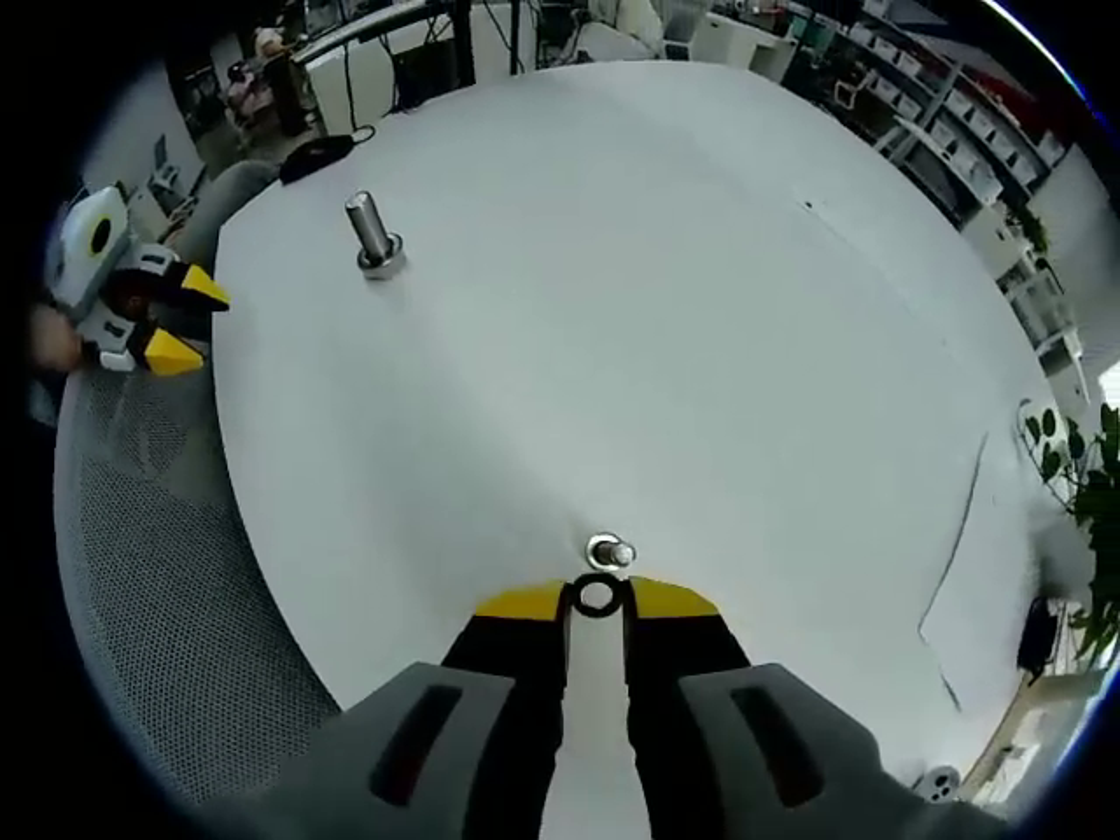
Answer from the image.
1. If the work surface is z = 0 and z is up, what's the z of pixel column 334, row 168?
Its height is 0.0 inches.
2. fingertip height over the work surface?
The tips are 2.2 inches up.
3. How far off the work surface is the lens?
The camera is at 7.6 inches.
